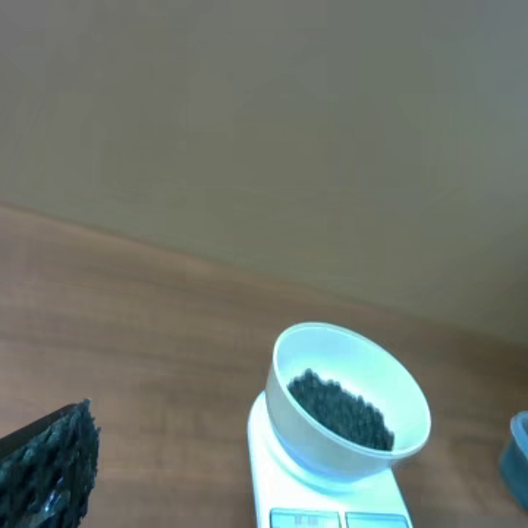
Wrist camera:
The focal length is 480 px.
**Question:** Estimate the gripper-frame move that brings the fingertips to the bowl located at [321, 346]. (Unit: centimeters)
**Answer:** left by 0.8 centimeters / down by 23.4 centimeters / forward by 35.4 centimeters

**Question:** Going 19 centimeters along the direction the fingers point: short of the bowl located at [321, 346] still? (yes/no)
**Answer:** yes

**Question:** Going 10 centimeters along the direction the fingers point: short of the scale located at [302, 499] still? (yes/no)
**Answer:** yes

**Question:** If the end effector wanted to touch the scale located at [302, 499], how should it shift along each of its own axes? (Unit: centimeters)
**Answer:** left by 2.3 centimeters / down by 29.2 centimeters / forward by 21.0 centimeters

